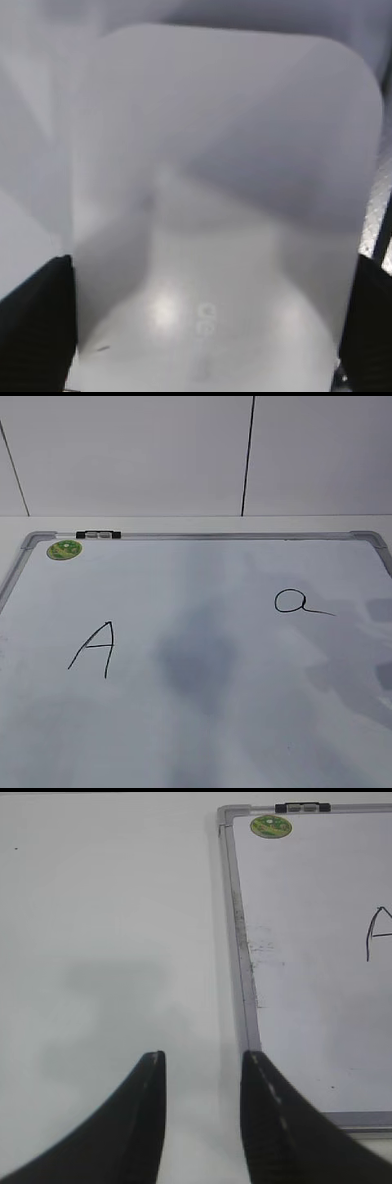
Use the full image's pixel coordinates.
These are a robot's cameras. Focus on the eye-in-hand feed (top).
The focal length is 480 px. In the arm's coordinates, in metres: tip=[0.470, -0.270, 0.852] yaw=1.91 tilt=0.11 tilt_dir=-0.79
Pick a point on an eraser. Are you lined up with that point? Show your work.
Eraser: pixel (225, 210)
Spot straight below the gripper: (204, 283)
Offset right in the picture ≈ 0.004 m
Offset up in the picture ≈ 0.027 m
Picture right, in the arm's axes = (cos(yaw), sin(yaw)) = (cos(1.91), sin(1.91)) = (-0.333, 0.943)
Picture up, in the arm's axes = (-sin(yaw), cos(yaw)) = (-0.943, -0.333)
Move = offset right * picture right + offset up * picture up = 0.004 * (-0.333, 0.943) + 0.027 * (-0.943, -0.333) = (-0.027, -0.005) m
Target = tip + move = (0.470, -0.270) + (-0.027, -0.005) = (0.443, -0.275) m
Distance to move = sqrt((-0.027)^2 + (-0.005)^2) = 0.027 m
Lined up (within 0.02 m)? 0.027 >= 0.02, so no
